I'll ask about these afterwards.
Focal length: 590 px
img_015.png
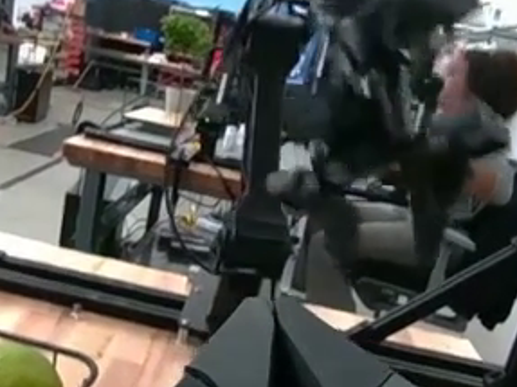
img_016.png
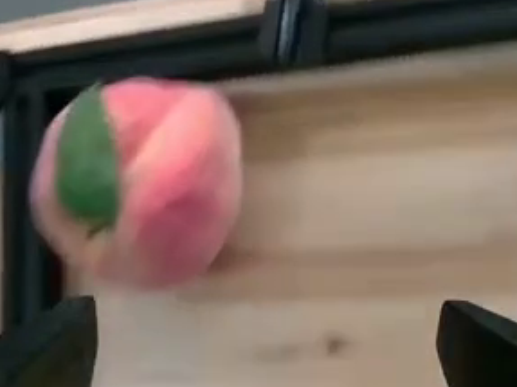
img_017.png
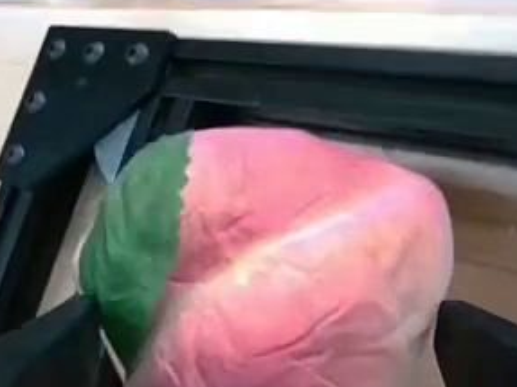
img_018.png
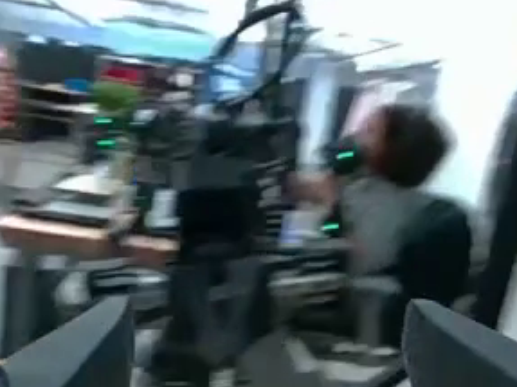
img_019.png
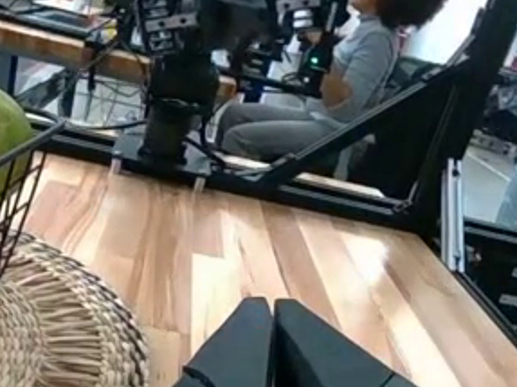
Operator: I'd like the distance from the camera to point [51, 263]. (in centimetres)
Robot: 45.9 cm.
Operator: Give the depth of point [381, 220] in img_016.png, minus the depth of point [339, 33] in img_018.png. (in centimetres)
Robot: -492.4 cm.
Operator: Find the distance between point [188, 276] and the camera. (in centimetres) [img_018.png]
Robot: 41.5 cm.
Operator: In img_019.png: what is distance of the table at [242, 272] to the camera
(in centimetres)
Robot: 55.2 cm.
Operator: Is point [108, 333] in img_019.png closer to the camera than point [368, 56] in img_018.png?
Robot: Yes.
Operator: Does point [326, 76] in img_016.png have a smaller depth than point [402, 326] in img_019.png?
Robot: Yes.
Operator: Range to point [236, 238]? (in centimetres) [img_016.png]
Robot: 24.5 cm.
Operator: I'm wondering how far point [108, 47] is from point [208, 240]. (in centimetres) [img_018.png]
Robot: 519.5 cm.
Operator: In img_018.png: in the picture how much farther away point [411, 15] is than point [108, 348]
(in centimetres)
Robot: 506.4 cm.
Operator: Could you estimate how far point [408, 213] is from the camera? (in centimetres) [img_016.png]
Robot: 23.3 cm.
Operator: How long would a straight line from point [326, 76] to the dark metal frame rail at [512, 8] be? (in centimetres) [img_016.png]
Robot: 7.6 cm.
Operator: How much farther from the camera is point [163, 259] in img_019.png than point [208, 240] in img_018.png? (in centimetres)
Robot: 11.5 cm.
